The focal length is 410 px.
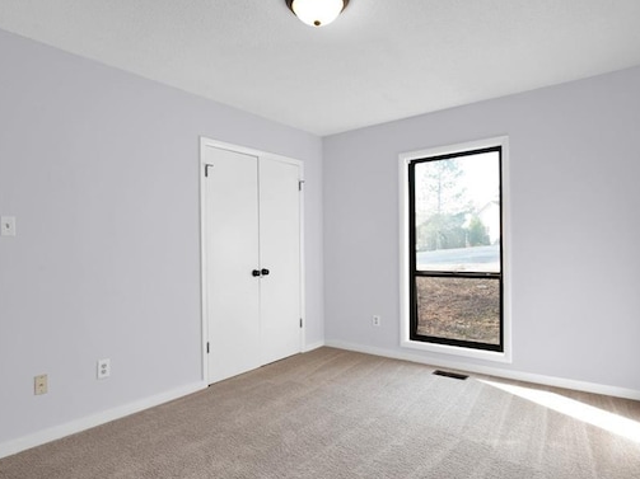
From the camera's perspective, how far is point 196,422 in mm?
2788

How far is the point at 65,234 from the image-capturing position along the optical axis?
2.66 m

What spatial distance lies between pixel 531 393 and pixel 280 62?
3.20 m

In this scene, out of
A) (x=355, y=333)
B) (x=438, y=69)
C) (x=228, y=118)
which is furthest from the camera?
(x=355, y=333)

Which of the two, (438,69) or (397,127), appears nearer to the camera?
(438,69)

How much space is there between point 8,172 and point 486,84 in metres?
3.50

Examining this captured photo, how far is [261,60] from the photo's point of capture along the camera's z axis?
2.93 metres

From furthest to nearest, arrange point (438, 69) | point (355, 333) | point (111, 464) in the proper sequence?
1. point (355, 333)
2. point (438, 69)
3. point (111, 464)

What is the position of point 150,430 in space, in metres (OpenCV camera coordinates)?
(-1.13, 1.27, 2.67)

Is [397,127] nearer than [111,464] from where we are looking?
No

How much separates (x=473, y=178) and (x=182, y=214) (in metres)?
2.74

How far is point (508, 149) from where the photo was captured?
370cm

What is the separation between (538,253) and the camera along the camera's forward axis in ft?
11.6

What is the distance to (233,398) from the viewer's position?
10.6 ft

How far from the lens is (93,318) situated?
279 cm

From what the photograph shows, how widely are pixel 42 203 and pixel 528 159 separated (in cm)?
371

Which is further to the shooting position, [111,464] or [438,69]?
[438,69]

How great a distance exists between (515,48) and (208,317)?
310 centimetres

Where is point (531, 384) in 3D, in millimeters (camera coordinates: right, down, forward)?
(1791, 1235, 3533)

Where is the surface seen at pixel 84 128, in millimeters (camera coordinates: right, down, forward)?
(-1615, -757, 2791)

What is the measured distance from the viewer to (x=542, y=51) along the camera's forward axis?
2.88 meters

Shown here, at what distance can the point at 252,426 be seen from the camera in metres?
2.73

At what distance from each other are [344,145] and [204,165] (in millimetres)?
1839
